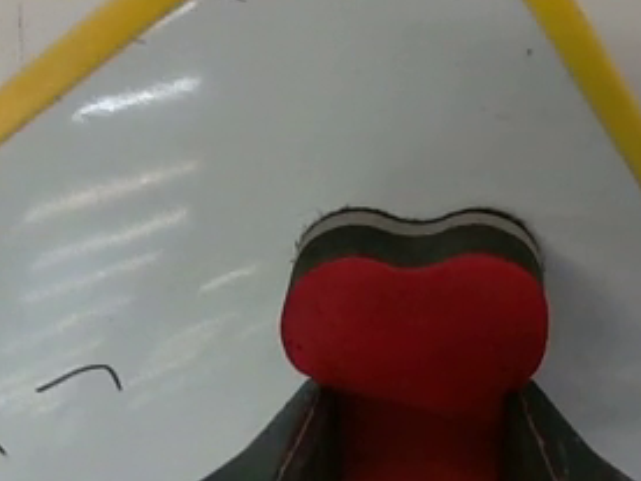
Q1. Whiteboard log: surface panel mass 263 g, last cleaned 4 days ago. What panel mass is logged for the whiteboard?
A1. 263 g

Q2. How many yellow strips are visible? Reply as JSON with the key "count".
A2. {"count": 2}

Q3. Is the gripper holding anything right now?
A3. Yes, it's holding a red eraser-like block with a dark, layered edge.

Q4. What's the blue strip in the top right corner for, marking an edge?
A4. It's yellow, not blue; purpose isn't clear.

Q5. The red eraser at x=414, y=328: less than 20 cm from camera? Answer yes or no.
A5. Yes.

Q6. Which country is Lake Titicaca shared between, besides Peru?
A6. Lake Titicaca is shared between Peru and Bolivia.

